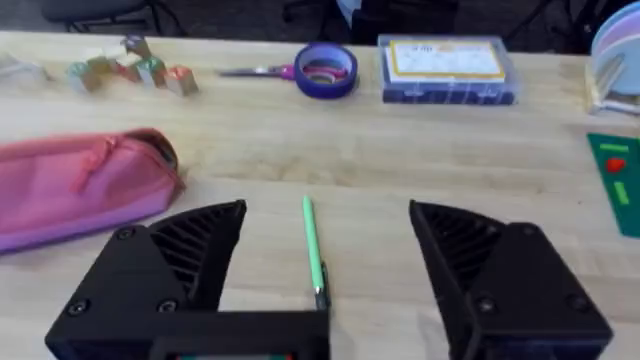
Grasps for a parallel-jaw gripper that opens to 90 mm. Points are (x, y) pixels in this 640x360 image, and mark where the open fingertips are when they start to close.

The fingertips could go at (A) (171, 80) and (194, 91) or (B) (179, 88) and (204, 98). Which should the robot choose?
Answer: A

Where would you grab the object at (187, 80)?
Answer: [[161, 95], [198, 75]]

